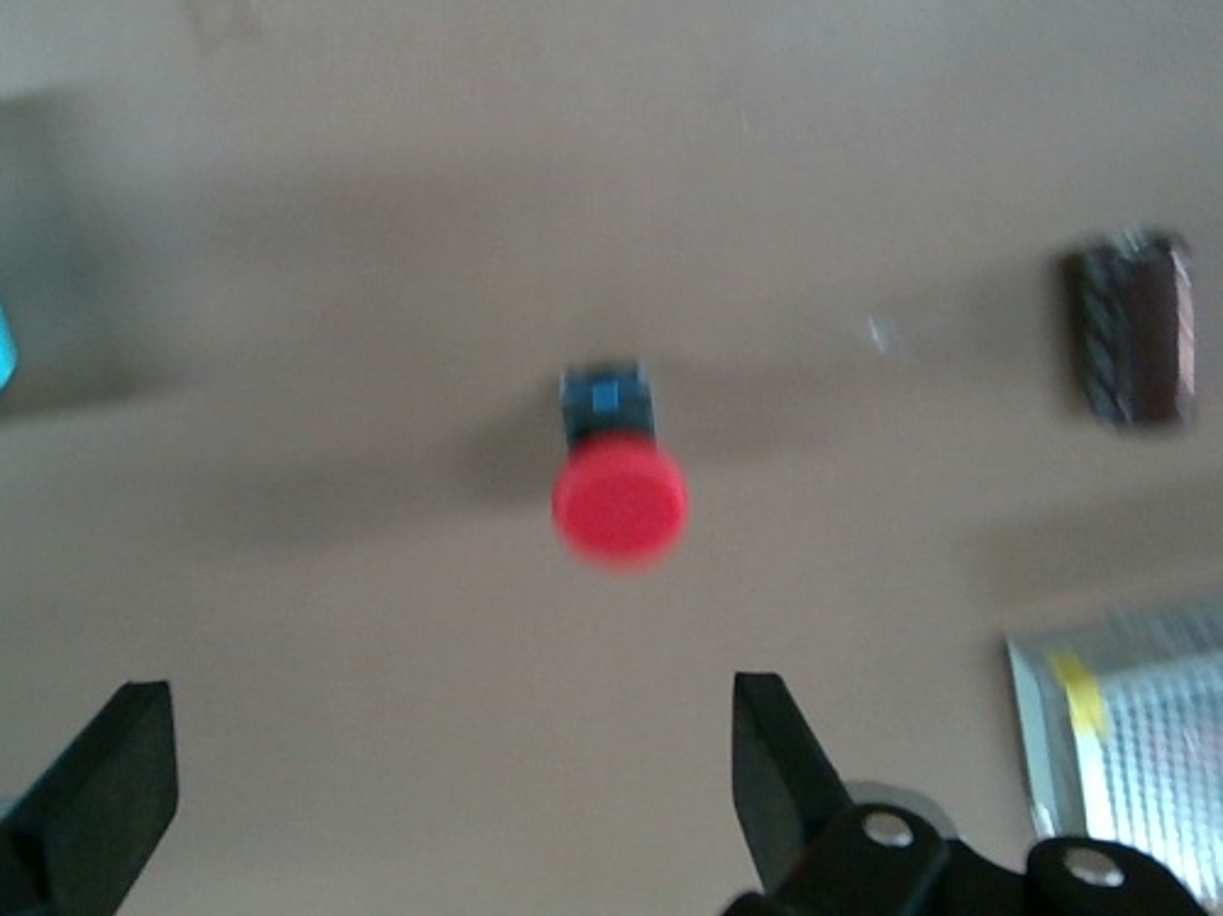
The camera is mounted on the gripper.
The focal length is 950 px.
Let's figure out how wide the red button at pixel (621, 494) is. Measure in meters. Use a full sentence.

The red button at pixel (621, 494) measures 0.037 m across.

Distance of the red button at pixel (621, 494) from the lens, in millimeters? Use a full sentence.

The red button at pixel (621, 494) lies at roughly 269 mm from the camera.

